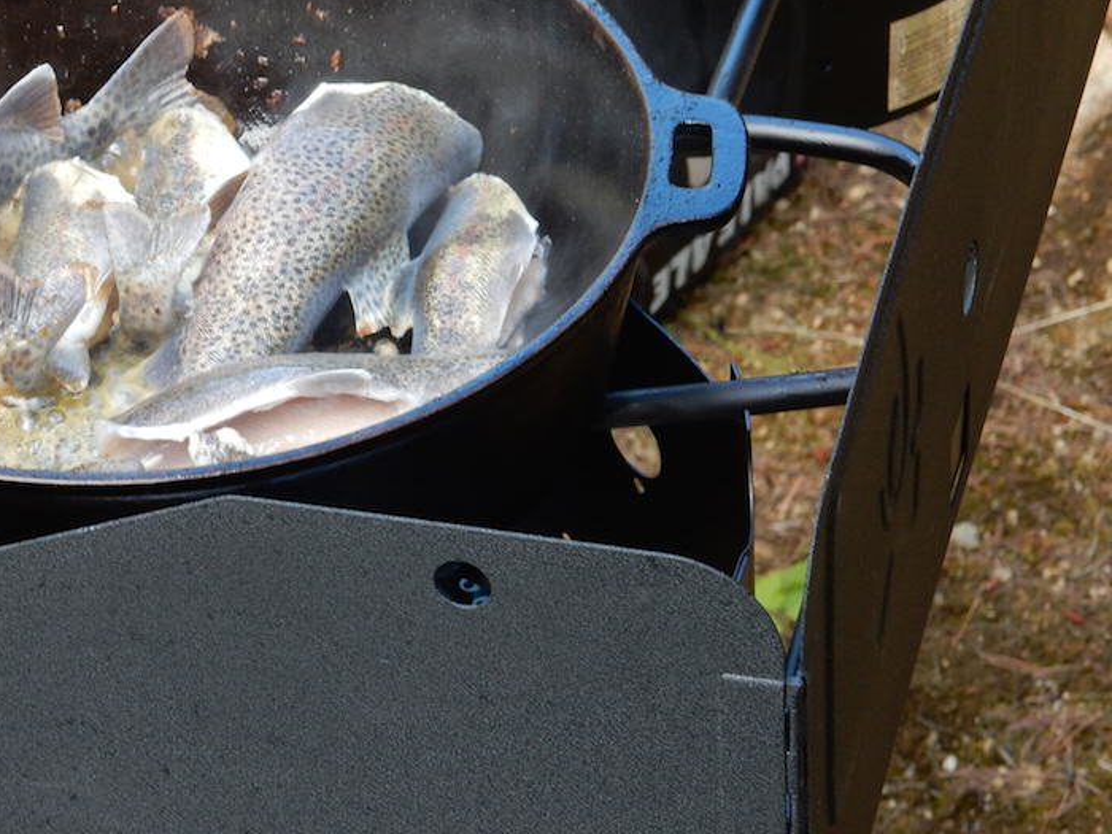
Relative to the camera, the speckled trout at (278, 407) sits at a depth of 26.8 in.
